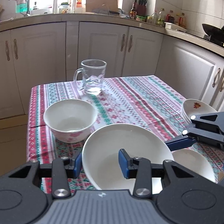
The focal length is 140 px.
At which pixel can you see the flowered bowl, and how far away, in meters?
(69, 120), 0.312 meters

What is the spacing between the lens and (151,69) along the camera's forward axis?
1244mm

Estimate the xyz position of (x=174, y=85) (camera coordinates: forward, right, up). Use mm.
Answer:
(1114, 540, 231)

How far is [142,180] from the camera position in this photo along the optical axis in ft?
0.228

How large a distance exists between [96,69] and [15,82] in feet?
2.475

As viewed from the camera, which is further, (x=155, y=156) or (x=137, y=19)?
(x=137, y=19)

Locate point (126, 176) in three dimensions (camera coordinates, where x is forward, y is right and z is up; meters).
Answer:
(0.099, 0.012, -0.049)

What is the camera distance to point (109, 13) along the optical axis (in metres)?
1.138

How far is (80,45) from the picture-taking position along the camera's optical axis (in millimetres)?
871

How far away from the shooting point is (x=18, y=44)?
0.660 m

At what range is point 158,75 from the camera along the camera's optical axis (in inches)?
50.11

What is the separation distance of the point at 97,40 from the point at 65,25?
10.30 inches

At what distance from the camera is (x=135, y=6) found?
117.1 cm

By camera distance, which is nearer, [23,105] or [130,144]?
[130,144]

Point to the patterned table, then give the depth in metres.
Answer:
(141, 97), 0.470 metres

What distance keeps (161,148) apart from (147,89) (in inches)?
15.91

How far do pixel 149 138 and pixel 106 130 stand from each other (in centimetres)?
5.7

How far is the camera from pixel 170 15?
1.152 m

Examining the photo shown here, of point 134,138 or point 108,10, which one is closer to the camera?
point 134,138
